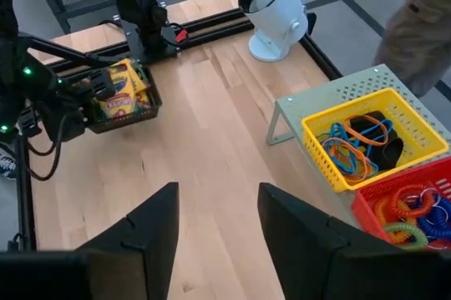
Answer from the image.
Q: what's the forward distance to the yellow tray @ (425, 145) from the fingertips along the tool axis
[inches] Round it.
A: About 10 inches, forward only.
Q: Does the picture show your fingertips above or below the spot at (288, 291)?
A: The fingertips appear above the spot at (288, 291) in the picture.
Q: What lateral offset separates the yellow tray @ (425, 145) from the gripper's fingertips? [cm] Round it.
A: About 31 centimeters right, I think.
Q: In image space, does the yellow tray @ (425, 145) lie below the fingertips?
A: No.
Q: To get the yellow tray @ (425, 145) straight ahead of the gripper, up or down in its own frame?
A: Go down.
